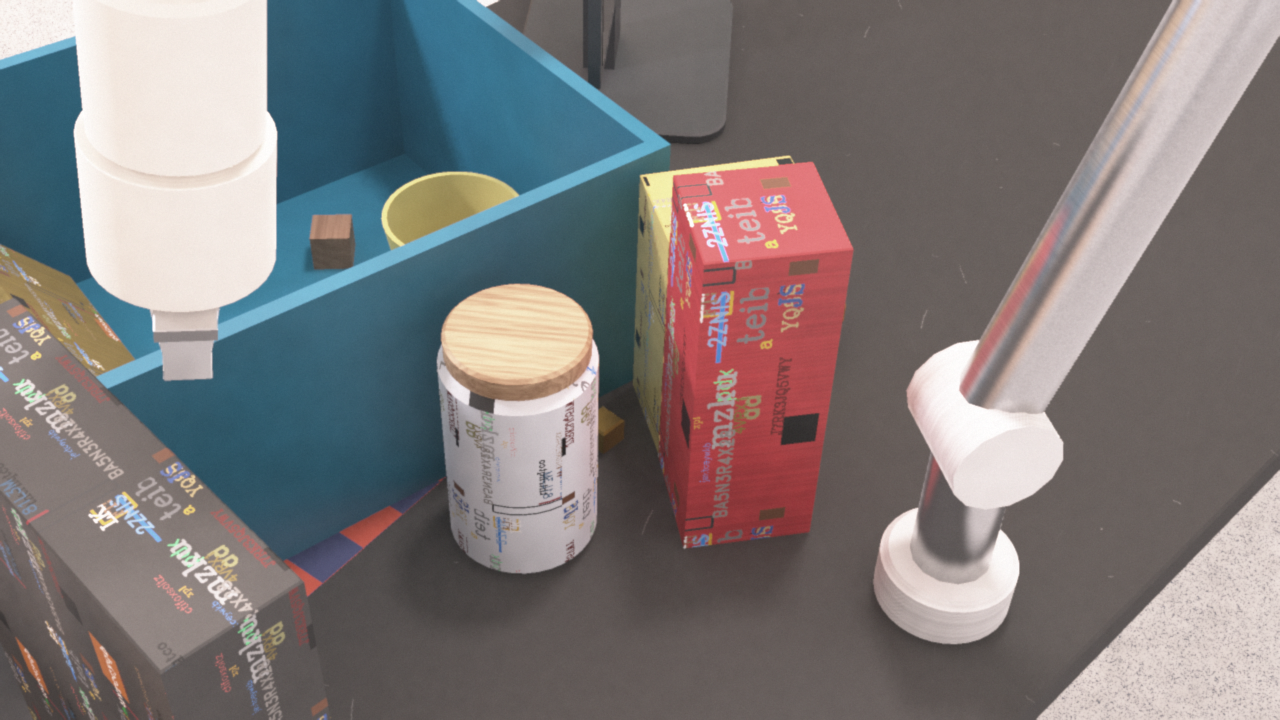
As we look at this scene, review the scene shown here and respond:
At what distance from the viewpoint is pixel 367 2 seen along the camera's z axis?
103.3 centimetres

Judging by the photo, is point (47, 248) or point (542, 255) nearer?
point (542, 255)

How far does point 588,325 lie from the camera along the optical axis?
0.777 m

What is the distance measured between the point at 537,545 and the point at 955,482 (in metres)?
0.230

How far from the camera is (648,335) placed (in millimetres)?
891

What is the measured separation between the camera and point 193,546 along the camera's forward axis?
51.3cm

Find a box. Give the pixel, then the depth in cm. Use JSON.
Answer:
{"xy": [749, 349], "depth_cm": 76.5}

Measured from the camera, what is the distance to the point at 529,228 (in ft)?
2.697

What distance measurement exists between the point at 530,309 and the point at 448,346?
4.9cm

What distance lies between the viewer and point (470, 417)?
0.765 meters

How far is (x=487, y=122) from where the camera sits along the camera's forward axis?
100.2 cm

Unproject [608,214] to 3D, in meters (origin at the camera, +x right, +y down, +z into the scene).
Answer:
(-0.018, -0.082, 0.857)

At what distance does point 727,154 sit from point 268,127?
0.637m

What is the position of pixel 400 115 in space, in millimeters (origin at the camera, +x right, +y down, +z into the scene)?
(-173, -177, 1107)

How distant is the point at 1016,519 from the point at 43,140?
0.629 metres

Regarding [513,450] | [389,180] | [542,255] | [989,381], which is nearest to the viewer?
[989,381]

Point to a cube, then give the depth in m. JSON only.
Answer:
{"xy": [609, 430], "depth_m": 0.905}

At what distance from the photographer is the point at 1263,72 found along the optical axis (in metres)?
1.251

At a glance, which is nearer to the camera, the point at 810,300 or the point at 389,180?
the point at 810,300
